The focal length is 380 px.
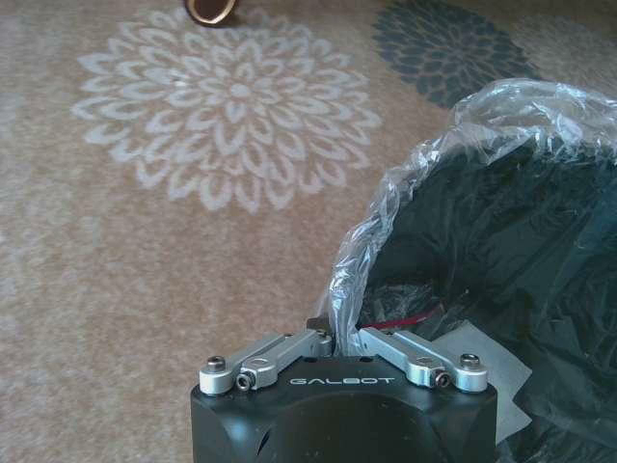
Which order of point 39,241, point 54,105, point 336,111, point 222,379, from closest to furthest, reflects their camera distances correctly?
1. point 222,379
2. point 39,241
3. point 54,105
4. point 336,111

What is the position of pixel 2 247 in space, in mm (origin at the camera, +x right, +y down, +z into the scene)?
(-325, 10, 397)

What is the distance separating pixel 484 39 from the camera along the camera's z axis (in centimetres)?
82.1

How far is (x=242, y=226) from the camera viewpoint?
0.473m

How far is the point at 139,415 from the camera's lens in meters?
0.353

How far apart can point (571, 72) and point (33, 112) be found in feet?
3.333

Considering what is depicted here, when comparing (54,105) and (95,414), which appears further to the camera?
(54,105)

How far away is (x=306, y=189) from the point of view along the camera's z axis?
20.52 inches

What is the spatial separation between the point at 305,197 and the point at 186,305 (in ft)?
0.681

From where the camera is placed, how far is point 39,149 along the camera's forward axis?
46.1 centimetres

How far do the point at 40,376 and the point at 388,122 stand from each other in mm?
563

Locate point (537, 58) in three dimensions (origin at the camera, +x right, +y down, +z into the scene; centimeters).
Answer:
(50.0, -39.5, 83.0)

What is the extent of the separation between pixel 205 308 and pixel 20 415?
182 millimetres

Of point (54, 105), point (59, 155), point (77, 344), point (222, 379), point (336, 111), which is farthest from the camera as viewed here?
point (336, 111)

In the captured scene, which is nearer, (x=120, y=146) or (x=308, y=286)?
(x=308, y=286)

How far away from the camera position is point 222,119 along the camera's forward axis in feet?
1.801

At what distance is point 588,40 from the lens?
36.38 inches

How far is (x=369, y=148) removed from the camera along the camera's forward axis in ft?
1.923

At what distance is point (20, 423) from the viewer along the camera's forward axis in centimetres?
33.0

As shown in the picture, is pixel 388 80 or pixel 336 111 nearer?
pixel 336 111

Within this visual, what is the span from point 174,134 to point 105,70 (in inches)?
5.97

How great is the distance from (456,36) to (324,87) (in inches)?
14.84

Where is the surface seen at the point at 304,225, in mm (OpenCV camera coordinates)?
(-8, -16, 494)
